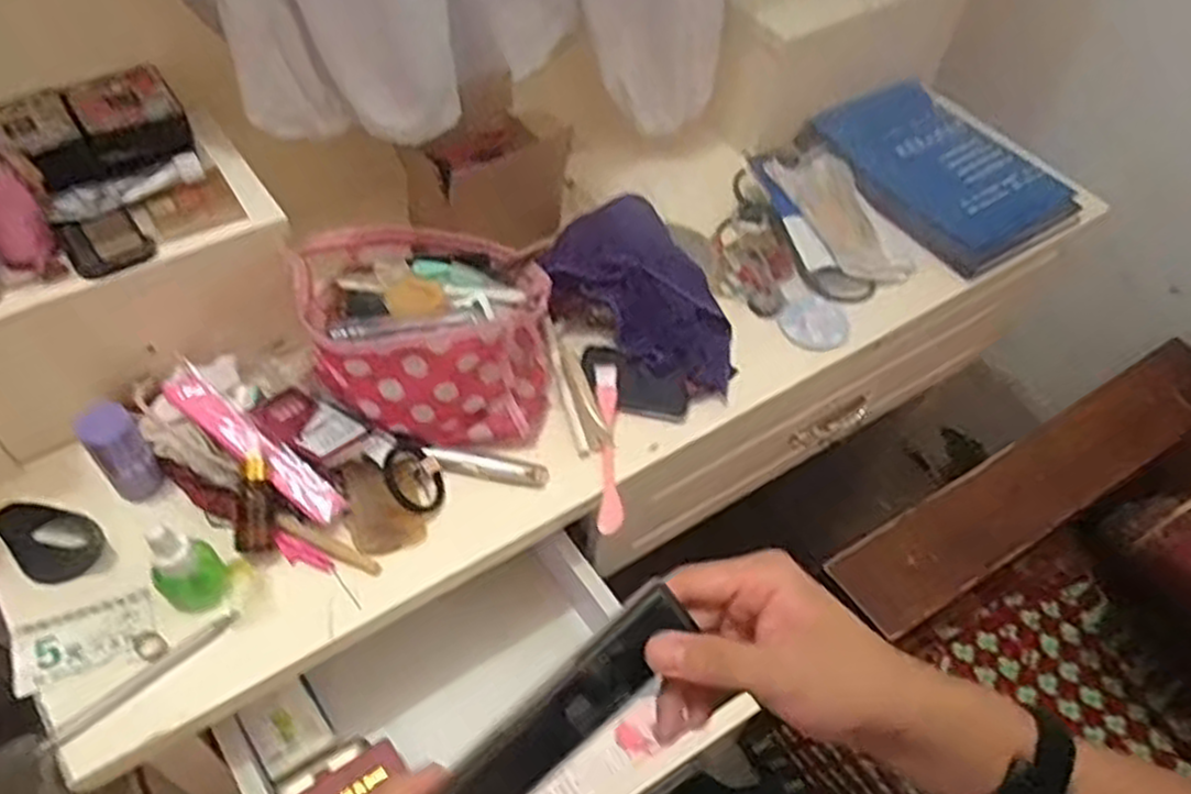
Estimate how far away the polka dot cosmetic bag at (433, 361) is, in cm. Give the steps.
Opposite edges: (300, 320), (549, 320)
Actual span across the view ≈ 19.5 cm
Span in the image = 549 - 300 = 249 px
Focal length ≈ 830 px
Depth = focal length × actual span / span in the image = 830 × 19.5 / 249 = 65.0 cm
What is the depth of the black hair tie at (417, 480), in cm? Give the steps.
Opposite edges: (414, 445), (414, 515)
Actual span across the view ≈ 5.2 cm
Span in the image = 515 - 445 = 70 px
Depth = focal length × actual span / span in the image = 830 × 5.2 / 70 = 61.7 cm
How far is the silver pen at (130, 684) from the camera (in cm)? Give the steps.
Opposite edges: (41, 750), (238, 612)
Actual span across the view ≈ 15.8 cm
Span in the image = √((238 - 41)² + (750 - 612)²) = 241 px
Depth = focal length × actual span / span in the image = 830 × 15.8 / 241 = 54.4 cm
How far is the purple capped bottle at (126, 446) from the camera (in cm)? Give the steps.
Opposite edges: (92, 405), (154, 498)
Actual span across the view ≈ 8.0 cm
Span in the image = √((154 - 92)² + (498 - 405)²) = 112 px
Depth = focal length × actual span / span in the image = 830 × 8.0 / 112 = 59.3 cm
